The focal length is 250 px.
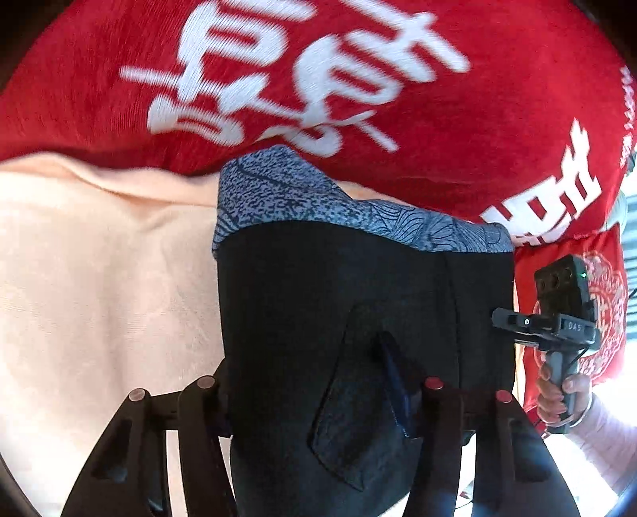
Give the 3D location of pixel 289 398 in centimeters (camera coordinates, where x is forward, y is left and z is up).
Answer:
(8.3, 1.1, -4.8)

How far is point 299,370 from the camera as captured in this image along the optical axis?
0.292 ft

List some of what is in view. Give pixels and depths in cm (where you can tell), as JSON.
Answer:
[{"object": "red shirt", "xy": [438, 119], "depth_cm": 12.3}, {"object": "peach blanket", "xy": [99, 259]}, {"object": "blue-grey patterned waistband", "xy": [358, 215], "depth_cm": 12.3}]

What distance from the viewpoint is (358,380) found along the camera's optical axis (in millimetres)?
98

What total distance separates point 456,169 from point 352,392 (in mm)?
185

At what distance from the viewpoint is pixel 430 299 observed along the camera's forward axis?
141 millimetres

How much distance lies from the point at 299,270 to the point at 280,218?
0.97 inches

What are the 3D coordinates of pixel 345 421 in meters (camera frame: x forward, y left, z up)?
(0.088, -0.011, -0.063)

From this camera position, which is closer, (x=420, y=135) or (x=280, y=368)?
(x=280, y=368)

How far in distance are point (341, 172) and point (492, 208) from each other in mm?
200

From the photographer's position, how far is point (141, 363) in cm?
12.3

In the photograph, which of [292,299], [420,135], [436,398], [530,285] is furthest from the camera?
[530,285]

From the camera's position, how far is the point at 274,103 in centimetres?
10.7

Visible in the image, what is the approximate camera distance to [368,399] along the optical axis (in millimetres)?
96

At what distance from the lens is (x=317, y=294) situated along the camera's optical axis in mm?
102

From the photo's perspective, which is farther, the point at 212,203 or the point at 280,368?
the point at 212,203

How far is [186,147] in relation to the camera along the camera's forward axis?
128 millimetres
